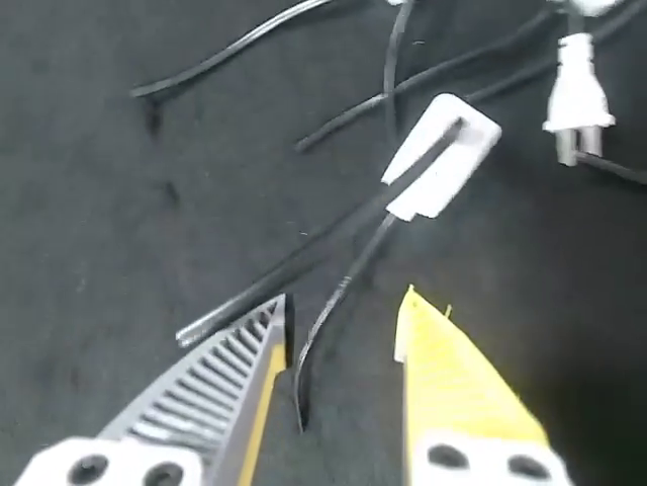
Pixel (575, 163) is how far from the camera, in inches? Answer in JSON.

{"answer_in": 8.5}

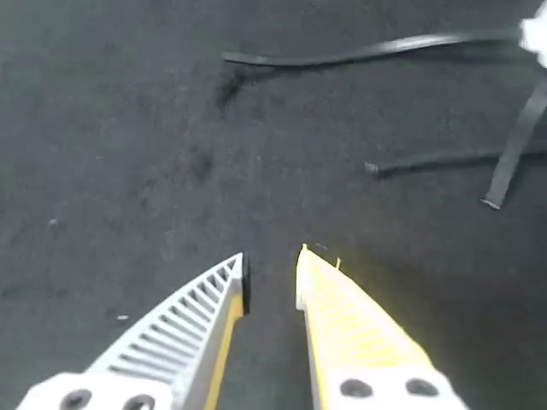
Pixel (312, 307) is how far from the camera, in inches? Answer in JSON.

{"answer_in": 4.1}

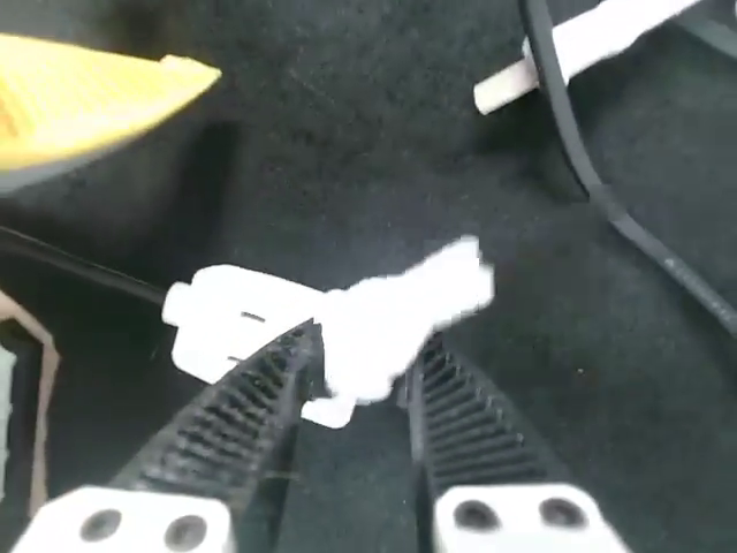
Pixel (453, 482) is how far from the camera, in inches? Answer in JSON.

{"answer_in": 3.2}

